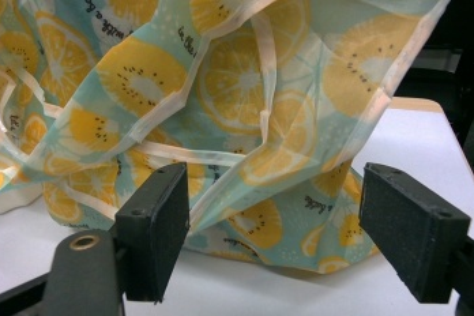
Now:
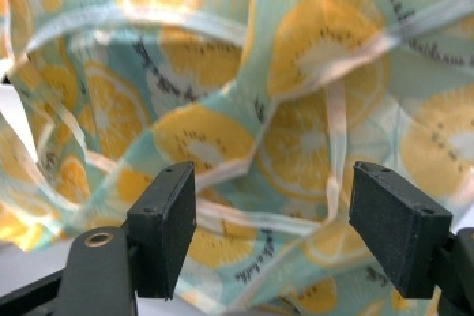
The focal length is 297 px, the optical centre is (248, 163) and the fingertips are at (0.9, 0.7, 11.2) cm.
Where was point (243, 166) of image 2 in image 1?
[181, 100]
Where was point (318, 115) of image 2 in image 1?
[253, 56]
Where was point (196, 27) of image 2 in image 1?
out of view
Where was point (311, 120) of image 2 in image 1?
[247, 61]
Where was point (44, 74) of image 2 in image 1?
[4, 41]
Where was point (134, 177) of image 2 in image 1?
[84, 118]
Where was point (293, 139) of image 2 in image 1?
[232, 79]
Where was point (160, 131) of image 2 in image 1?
[103, 69]
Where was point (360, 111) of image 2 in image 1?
[288, 48]
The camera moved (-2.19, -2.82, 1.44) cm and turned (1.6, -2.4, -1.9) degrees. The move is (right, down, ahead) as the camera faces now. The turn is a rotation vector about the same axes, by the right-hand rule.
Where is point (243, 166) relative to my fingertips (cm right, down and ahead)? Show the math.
Same point in image 1: (181, 100)
Lens distortion: small
Without the rotation = (181, 100) rotated by (-1.6, 2.4, 1.9) degrees = (196, 107)
Shift in y = 107 - 166 = -59 px
Pixels from centre = 107 - 163 = -56 px
Depth = (focal length * move down - pixels from centre * move ahead) / shift = (297 * (-2.82) - (-56) * 1.44) / (-59) = (-837.54 - (-80.64)) / (-59) = -756.9 / (-59) = 12.8 cm
Right of the camera = (x - centre x) * depth / focal length = (243 - 248) * 12.8 / 297 = -0.2 cm
Down from the camera = (y - centre y) * depth / focal length = (166 - 163) * 12.8 / 297 = 0.1 cm
Offset = (right, down, depth) - fingertips = (-0.2, 0.1, 12.8) - (0.9, 0.7, 11.2) = (-1.1, -0.6, 1.6) cm
Would the fingertips close on that exact spot? no
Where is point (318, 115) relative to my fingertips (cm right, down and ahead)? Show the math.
Same point in image 1: (253, 56)
Lens distortion: small
Without the rotation = (253, 56) rotated by (-1.6, 2.4, 1.9) degrees = (269, 66)
Shift in x = 269 - 318 = -49 px
Pixels from centre = 269 - 248 = 21 px
Depth = (focal length * move right - pixels from centre * move ahead) / shift = (297 * (-2.19) - 21 * 1.44) / (-49) = (-650.43 - 30.24) / (-49) = -680.67 / (-49) = 13.9 cm
Right of the camera = (x - centre x) * depth / focal length = (318 - 248) * 13.9 / 297 = 3.3 cm
Down from the camera = (y - centre y) * depth / focal length = (115 - 163) * 13.9 / 297 = -2.2 cm
Offset = (right, down, depth) - fingertips = (3.3, -2.2, 13.9) - (0.9, 0.7, 11.2) = (2.4, -2.9, 2.7) cm
Would the fingertips close on that exact spot? no
